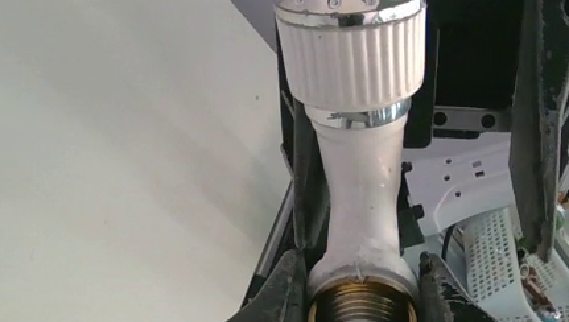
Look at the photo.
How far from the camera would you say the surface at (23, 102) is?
~17.9 in
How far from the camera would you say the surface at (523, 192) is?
~6.6 in
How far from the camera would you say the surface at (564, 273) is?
~41.3 in
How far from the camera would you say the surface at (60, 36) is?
~20.0 in
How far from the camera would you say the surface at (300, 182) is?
~6.5 in
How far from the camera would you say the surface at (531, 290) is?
~38.1 in
